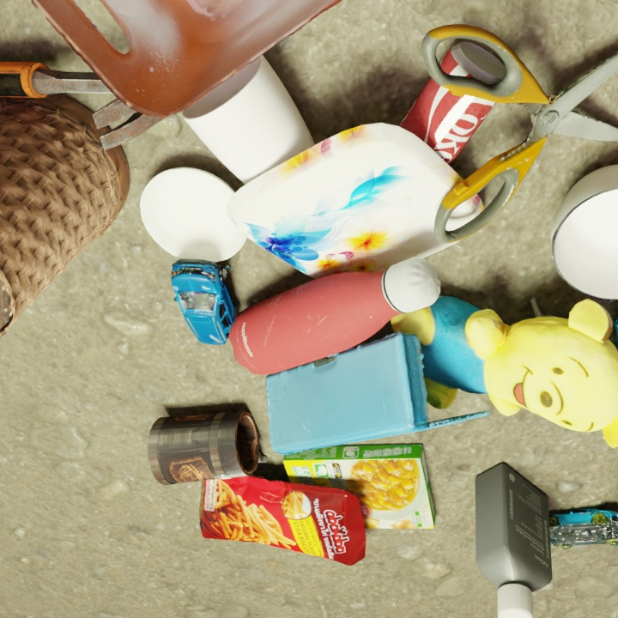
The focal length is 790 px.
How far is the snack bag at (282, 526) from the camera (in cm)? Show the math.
Edges: (201, 502), (365, 533)
Actual size across the view ~ 20.9 cm
Apparent size = sqrt((365 - 201)**2 + (533 - 502)**2) = 167 px
Distance = focal length * actual size / apparent size = 790 * 20.9 / 167 = 98.9 cm
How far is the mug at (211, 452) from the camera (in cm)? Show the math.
Edges: (148, 453), (259, 441)
Actual size across the view ~ 13.4 cm
Apparent size = sqrt((259 - 148)**2 + (453 - 441)**2) = 112 px
Distance = focal length * actual size / apparent size = 790 * 13.4 / 112 = 94.5 cm
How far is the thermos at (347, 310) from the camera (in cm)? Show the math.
Edges: (233, 352), (438, 276)
Actual size across the view ~ 20.4 cm
Apparent size = sqrt((438 - 233)**2 + (352 - 276)**2) = 219 px
Distance = focal length * actual size / apparent size = 790 * 20.4 / 219 = 73.6 cm
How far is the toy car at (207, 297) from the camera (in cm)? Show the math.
Edges: (197, 259), (213, 344)
Actual size across the view ~ 8.6 cm
Apparent size = sqrt((213 - 197)**2 + (344 - 259)**2) = 86 px
Distance = focal length * actual size / apparent size = 790 * 8.6 / 86 = 79.0 cm
